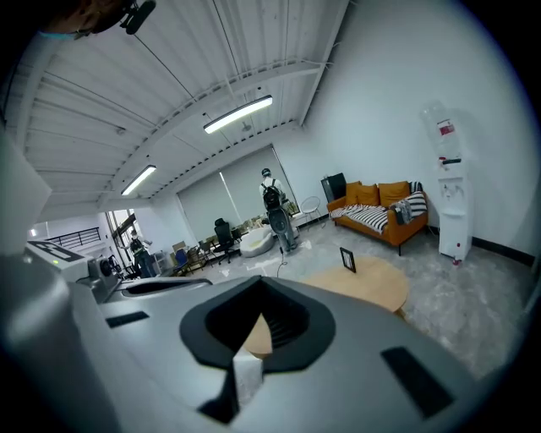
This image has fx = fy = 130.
Question: Determine the additional camera distance of pixel (299, 218) over the table seen at (363, 283).
Answer: 2.85 m

Question: What's the 3D distance pixel (368, 178) to the table seen at (363, 283)?
Answer: 1.99 m

Question: Now find how far pixel (299, 218) is from pixel (370, 159).
Answer: 2.20 m

Question: Depth comparison between pixel (280, 218) and pixel (280, 119): which is farther?
Answer: pixel (280, 119)

